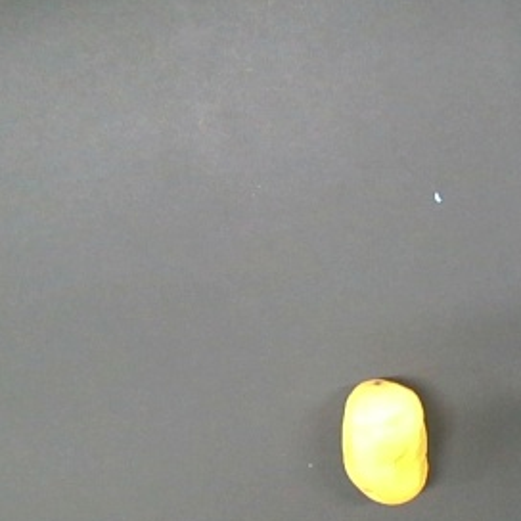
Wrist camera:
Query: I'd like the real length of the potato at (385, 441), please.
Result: 9.2 cm
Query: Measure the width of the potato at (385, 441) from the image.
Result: 6.0 cm
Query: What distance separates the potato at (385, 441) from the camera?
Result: 51.1 cm
